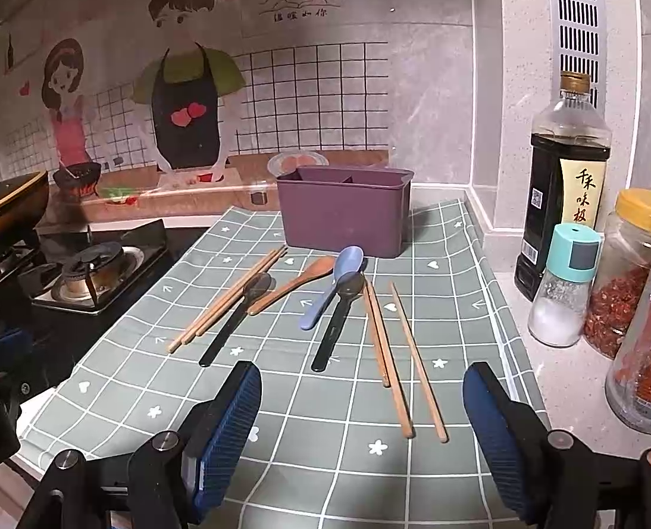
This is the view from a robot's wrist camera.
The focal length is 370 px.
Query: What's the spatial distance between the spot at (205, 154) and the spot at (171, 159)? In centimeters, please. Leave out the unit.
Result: 8.8
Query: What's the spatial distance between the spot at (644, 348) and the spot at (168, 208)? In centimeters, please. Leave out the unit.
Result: 83.1
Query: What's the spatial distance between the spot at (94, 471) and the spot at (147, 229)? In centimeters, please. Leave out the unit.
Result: 56.4
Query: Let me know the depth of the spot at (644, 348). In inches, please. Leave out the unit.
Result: 7.4
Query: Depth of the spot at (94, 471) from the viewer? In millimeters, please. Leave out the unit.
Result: 67
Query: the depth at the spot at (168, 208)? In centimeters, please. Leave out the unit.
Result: 75.2
